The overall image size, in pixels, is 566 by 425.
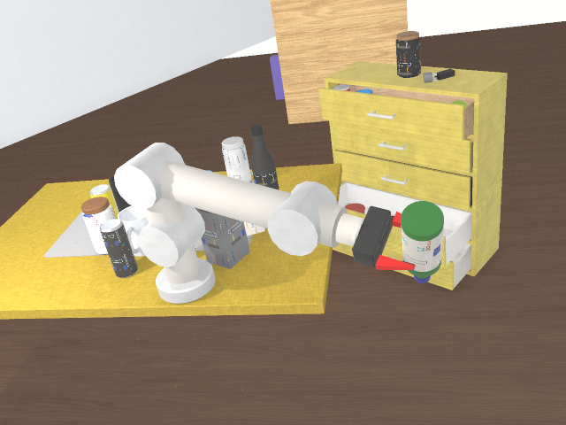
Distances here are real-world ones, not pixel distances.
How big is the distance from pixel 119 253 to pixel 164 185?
290 mm

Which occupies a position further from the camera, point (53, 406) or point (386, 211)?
point (53, 406)

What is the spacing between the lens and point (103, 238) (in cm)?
127.6

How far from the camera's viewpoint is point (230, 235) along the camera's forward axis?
127.0cm

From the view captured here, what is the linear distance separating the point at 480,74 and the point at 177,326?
1.49 m

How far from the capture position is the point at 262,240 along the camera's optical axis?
54.44 inches

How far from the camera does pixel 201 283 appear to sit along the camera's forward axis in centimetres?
120.6

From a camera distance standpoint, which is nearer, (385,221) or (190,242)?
(385,221)

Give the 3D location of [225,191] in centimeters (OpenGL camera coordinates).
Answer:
(-10.5, 3.8, -104.5)

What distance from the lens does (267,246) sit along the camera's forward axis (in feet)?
4.45

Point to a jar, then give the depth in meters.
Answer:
[236,158], 1.548 meters

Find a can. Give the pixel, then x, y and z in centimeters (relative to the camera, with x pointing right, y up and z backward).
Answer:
[118,248], at (-37.0, -8.1, -128.4)

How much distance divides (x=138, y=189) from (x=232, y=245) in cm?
27.8

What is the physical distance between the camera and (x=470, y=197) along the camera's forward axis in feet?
6.88

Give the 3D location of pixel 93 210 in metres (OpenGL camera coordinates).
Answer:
(-0.454, 0.005, -1.363)

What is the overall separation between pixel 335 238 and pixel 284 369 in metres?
1.10

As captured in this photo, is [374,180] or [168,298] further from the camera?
[374,180]

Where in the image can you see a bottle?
(423, 238)

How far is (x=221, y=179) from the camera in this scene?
1063 mm

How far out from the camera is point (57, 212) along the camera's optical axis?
66.36 inches
